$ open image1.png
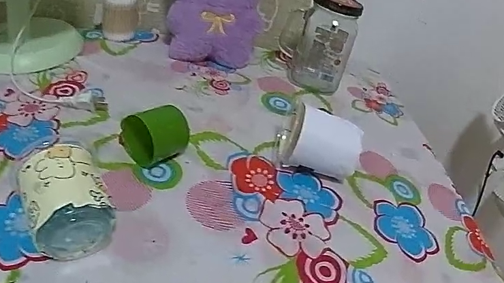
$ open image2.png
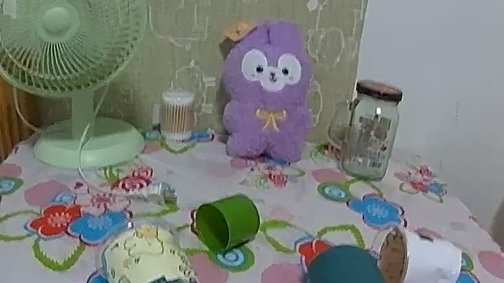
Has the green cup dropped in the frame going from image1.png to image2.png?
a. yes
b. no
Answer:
a
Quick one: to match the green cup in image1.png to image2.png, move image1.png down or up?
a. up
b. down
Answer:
b
